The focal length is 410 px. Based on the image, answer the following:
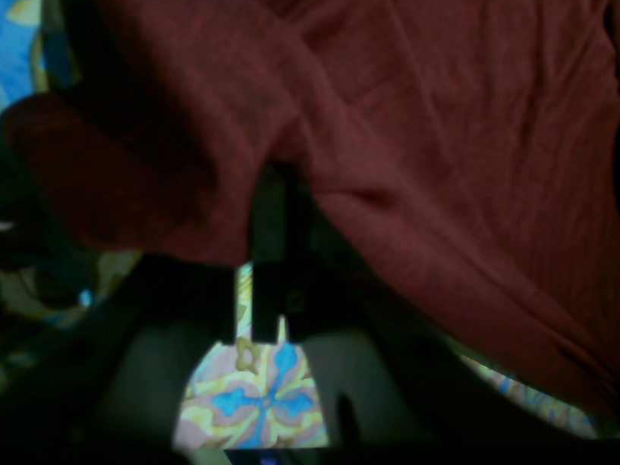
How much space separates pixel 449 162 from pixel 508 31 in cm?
8.3

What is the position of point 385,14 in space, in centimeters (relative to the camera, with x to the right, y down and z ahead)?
(2.9, -8.6, 16.5)

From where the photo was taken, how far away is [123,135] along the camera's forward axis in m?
0.107

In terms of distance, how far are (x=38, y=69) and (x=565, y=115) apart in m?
0.302

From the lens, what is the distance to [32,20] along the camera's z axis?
106mm

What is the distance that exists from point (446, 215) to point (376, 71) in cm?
9.0

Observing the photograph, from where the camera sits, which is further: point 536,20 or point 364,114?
point 536,20

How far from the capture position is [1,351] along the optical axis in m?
0.118

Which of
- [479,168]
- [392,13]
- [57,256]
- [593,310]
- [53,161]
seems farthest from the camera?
[593,310]

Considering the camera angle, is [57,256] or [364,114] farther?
[364,114]

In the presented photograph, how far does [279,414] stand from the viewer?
201mm

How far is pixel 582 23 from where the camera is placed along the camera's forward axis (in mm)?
271

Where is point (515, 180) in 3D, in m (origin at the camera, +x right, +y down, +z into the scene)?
(0.124, -0.032, 0.267)

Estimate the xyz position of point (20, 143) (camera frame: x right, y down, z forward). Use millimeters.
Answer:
(-79, -24, 103)

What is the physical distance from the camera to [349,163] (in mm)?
161

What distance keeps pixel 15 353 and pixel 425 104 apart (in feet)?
0.616

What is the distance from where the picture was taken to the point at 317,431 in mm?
222

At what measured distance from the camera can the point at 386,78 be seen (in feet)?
0.575

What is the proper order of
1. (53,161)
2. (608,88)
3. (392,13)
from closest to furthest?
(53,161) < (392,13) < (608,88)

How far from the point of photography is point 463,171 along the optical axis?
0.233 meters

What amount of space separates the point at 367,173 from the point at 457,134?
79 millimetres

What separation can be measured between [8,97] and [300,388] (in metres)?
0.171
